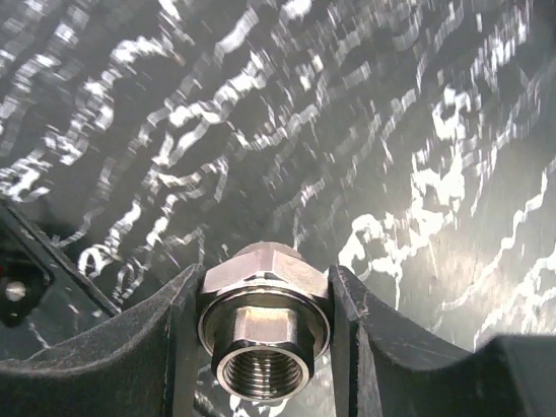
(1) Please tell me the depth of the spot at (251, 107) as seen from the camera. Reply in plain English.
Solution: 427 mm from the camera.
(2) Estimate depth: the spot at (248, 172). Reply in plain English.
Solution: Its depth is about 413 mm.
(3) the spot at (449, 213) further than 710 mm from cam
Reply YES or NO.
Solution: NO.
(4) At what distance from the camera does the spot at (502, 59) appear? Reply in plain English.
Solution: 372 mm from the camera.
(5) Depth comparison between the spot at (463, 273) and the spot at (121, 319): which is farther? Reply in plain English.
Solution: It's the spot at (463, 273).
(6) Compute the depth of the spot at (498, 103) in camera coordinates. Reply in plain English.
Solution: Estimated at 365 mm.
